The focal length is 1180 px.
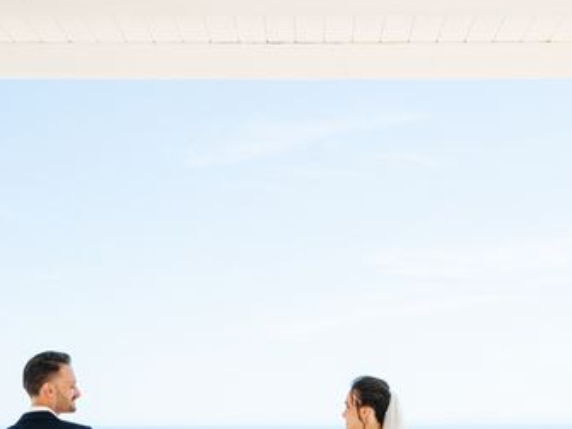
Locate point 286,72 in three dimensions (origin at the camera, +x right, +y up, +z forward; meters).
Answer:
(0.00, 0.73, 6.18)

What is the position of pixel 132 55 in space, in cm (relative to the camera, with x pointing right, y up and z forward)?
(-80, 82, 615)

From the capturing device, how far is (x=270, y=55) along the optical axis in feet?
20.3

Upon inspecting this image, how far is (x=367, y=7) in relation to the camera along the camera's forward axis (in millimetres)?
5386

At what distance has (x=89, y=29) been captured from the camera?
596 centimetres

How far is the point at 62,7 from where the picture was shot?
5390 mm

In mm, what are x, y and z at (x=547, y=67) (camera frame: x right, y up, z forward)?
(1350, 757, 6234)

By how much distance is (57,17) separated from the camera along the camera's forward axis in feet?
19.0

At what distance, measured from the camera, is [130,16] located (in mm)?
5774

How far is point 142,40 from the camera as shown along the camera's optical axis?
20.0ft

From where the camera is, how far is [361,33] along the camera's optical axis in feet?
19.9

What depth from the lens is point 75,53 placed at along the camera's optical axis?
20.2 ft
